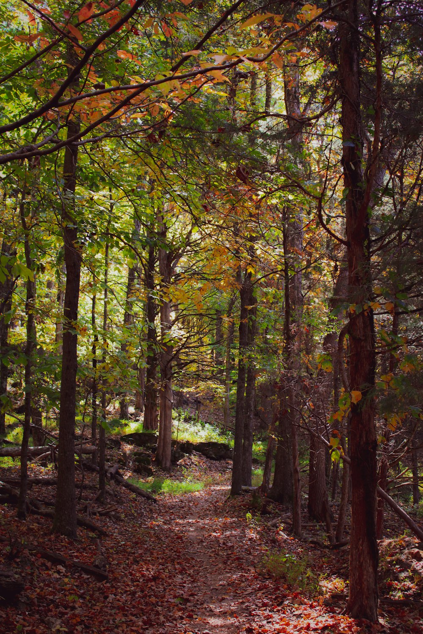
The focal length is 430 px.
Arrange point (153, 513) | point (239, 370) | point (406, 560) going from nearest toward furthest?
point (406, 560), point (153, 513), point (239, 370)

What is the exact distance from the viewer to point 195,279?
7254 mm

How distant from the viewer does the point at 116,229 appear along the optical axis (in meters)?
6.11

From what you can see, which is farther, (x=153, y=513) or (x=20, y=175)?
(x=153, y=513)

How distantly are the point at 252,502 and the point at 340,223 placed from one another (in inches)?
348

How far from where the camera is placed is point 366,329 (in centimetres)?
455

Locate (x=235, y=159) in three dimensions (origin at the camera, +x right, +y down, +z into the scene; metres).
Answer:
(0.32, -2.09, 5.71)

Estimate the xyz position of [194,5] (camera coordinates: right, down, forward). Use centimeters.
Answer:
(-24, -436, 604)

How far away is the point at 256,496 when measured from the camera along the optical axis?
35.5 feet

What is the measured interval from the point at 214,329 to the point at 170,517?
7.04 m

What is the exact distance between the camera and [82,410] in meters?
8.53

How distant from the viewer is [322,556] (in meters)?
7.88

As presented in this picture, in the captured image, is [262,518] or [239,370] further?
[239,370]

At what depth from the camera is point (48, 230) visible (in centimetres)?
553

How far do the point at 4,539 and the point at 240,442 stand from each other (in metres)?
7.75

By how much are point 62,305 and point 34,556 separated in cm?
528

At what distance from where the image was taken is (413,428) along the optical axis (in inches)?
239

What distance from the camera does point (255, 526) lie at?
9500 mm

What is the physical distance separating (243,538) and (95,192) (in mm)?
7151

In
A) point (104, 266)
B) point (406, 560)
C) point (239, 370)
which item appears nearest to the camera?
point (406, 560)

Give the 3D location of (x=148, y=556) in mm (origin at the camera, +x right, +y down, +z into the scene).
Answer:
(-1048, 3977, 7152)

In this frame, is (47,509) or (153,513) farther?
(153,513)

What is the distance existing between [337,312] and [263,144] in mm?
3607
